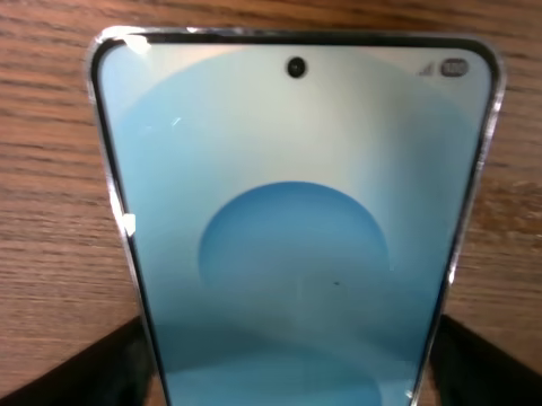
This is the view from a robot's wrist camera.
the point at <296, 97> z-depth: 63 mm
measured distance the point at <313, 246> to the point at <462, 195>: 33 mm
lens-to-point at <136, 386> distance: 86 mm
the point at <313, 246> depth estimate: 75 mm
